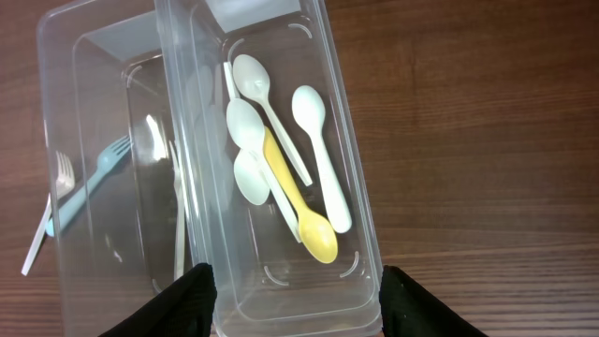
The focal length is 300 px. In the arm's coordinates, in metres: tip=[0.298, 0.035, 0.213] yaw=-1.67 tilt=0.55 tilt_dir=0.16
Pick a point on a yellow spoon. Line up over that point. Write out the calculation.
Yellow spoon: at (316, 233)
Spot straight below the gripper: (330, 224)
Offset right in the picture: about -0.013 m
Offset up in the picture: about -0.008 m
Picture right, in the arm's axes = (cos(yaw), sin(yaw)) = (cos(-1.67), sin(-1.67)) = (-0.099, -0.995)
Picture up, in the arm's axes = (-sin(yaw), cos(yaw)) = (0.995, -0.099)
Move = offset right * picture right + offset up * picture up = -0.013 * (-0.099, -0.995) + (-0.008) * (0.995, -0.099) = (-0.007, 0.014) m
Target = tip + move = (0.298, 0.035) + (-0.007, 0.014) = (0.291, 0.049) m
Distance to move = sqrt((-0.007)^2 + 0.014^2) = 0.016 m
Lined up already (within 0.02 m)? 0.016 < 0.02, so yes
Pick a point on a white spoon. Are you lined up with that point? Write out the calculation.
White spoon: at (306, 103)
Spot straight below the gripper: (330, 224)
Offset right in the picture: about -0.023 m
Offset up in the picture: about 0.122 m
Picture right, in the arm's axes = (cos(yaw), sin(yaw)) = (cos(-1.67), sin(-1.67)) = (-0.099, -0.995)
Picture up, in the arm's axes = (-sin(yaw), cos(yaw)) = (0.995, -0.099)
Move = offset right * picture right + offset up * picture up = -0.023 * (-0.099, -0.995) + 0.122 * (0.995, -0.099) = (0.124, 0.011) m
Target = tip + move = (0.298, 0.035) + (0.124, 0.011) = (0.422, 0.046) m
Distance to move = sqrt(0.124^2 + 0.011^2) = 0.124 m
Lined up (within 0.02 m)? 0.124 >= 0.02, so no
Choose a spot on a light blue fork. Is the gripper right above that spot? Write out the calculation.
Light blue fork: at (113, 153)
Spot straight below the gripper: (330, 224)
Offset right in the picture: about -0.264 m
Offset up in the picture: about 0.078 m
Picture right, in the arm's axes = (cos(yaw), sin(yaw)) = (cos(-1.67), sin(-1.67)) = (-0.099, -0.995)
Picture up, in the arm's axes = (-sin(yaw), cos(yaw)) = (0.995, -0.099)
Move = offset right * picture right + offset up * picture up = -0.264 * (-0.099, -0.995) + 0.078 * (0.995, -0.099) = (0.104, 0.255) m
Target = tip + move = (0.298, 0.035) + (0.104, 0.255) = (0.402, 0.290) m
Distance to move = sqrt(0.104^2 + 0.255^2) = 0.275 m
Lined up (within 0.02 m)? 0.275 >= 0.02, so no
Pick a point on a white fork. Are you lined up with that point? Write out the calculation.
White fork: at (65, 181)
Spot straight below the gripper: (330, 224)
Offset right in the picture: about -0.331 m
Offset up in the picture: about 0.045 m
Picture right, in the arm's axes = (cos(yaw), sin(yaw)) = (cos(-1.67), sin(-1.67)) = (-0.099, -0.995)
Picture up, in the arm's axes = (-sin(yaw), cos(yaw)) = (0.995, -0.099)
Move = offset right * picture right + offset up * picture up = -0.331 * (-0.099, -0.995) + 0.045 * (0.995, -0.099) = (0.078, 0.325) m
Target = tip + move = (0.298, 0.035) + (0.078, 0.325) = (0.376, 0.360) m
Distance to move = sqrt(0.078^2 + 0.325^2) = 0.334 m
Lined up (within 0.02 m)? 0.334 >= 0.02, so no
